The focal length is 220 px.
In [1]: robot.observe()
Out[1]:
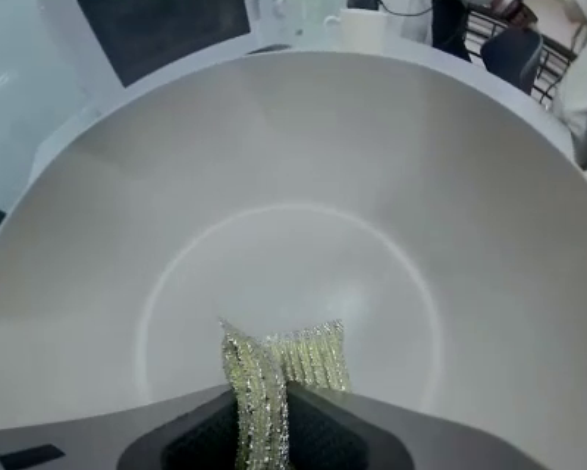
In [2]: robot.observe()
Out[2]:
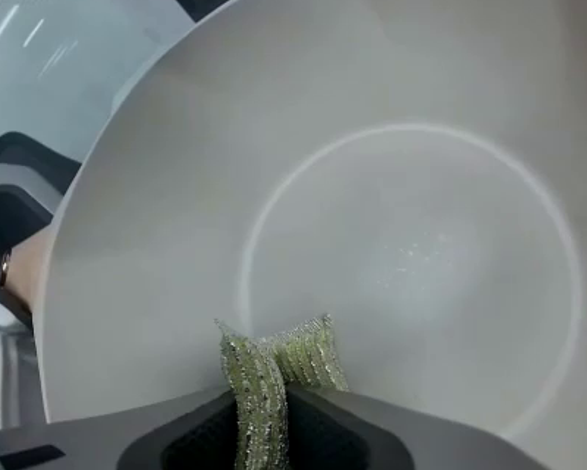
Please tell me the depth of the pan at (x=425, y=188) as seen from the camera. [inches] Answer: around 4.8in
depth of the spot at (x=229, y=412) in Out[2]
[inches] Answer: around 2.7in
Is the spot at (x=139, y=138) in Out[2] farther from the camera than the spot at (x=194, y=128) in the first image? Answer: nope
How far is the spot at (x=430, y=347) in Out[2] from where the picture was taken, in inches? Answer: around 3.6in
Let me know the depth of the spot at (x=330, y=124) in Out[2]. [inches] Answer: around 5.7in
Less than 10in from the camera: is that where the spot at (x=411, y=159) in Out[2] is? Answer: yep
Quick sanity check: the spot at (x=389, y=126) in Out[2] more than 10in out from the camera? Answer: nope
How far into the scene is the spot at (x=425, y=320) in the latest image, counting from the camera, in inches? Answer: around 3.8in
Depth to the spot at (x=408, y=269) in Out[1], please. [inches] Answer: around 5.6in
